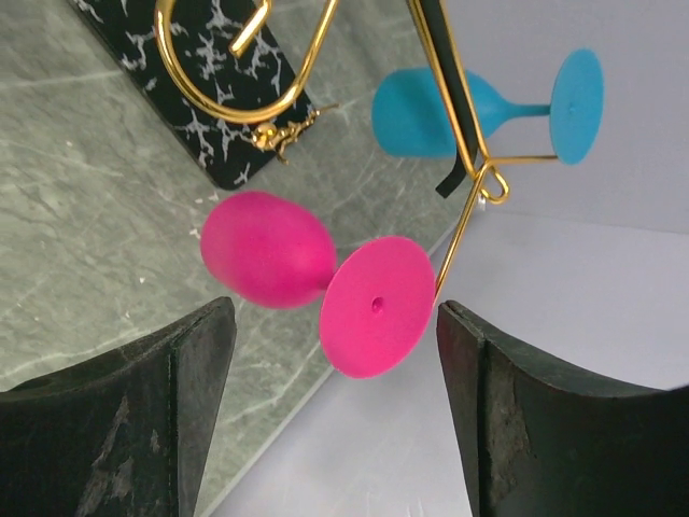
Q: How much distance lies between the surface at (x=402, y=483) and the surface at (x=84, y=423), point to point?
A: Approximately 0.460 meters.
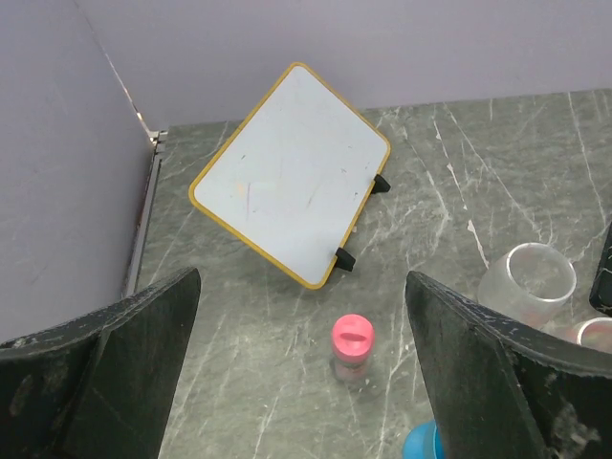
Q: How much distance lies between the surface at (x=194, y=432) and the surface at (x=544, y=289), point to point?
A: Approximately 0.408 meters.
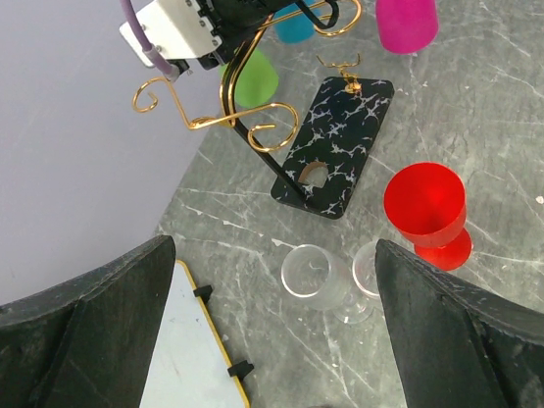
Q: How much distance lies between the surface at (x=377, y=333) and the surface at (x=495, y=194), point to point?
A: Approximately 0.252 meters.
